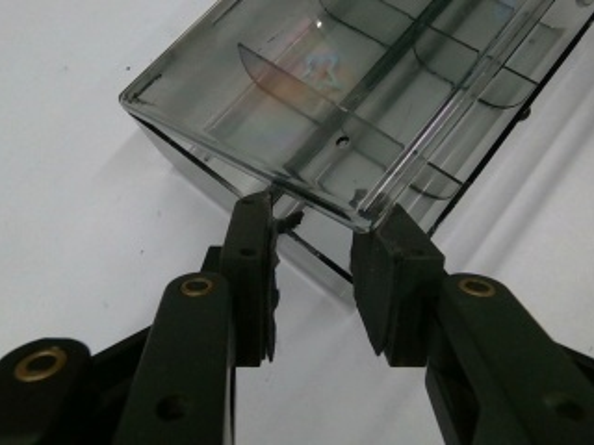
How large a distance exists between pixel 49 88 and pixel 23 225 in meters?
0.081

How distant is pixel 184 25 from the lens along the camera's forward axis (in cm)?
22.8

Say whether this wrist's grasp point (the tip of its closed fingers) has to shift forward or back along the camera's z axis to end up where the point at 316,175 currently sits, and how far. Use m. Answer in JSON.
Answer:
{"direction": "forward", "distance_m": 0.076}

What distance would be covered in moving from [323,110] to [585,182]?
0.402ft

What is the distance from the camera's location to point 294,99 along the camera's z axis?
0.202m

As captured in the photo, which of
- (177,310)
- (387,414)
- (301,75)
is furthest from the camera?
(301,75)

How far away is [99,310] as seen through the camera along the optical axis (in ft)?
0.579

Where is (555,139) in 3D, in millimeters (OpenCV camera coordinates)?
(122, -39, 192)

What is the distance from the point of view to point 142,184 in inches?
7.73

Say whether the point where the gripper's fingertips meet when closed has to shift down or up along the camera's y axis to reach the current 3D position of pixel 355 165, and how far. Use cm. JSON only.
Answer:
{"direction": "up", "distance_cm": 3.4}

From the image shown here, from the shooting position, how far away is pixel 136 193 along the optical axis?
195mm

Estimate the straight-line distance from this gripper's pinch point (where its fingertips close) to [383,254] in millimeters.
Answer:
31

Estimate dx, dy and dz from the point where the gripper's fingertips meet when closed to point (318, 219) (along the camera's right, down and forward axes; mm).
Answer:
(3, -9, 70)

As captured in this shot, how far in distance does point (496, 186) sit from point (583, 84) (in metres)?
0.074

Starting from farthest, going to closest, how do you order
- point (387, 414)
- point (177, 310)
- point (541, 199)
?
point (541, 199), point (387, 414), point (177, 310)

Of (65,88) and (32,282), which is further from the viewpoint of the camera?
(65,88)

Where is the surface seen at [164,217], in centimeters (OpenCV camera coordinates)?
(-6.3, -0.2, 19.0)

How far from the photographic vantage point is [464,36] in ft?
0.702

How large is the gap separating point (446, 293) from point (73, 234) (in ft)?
0.582

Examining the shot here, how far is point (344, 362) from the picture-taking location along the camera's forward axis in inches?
6.46

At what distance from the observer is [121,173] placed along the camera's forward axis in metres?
0.199

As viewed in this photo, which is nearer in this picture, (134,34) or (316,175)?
(316,175)

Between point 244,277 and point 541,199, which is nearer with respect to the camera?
point 244,277

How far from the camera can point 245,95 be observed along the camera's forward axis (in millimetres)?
208

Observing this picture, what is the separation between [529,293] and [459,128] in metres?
0.081

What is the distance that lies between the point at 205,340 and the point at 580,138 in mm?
204

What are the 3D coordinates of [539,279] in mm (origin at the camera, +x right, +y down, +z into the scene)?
(102, 24, 171)
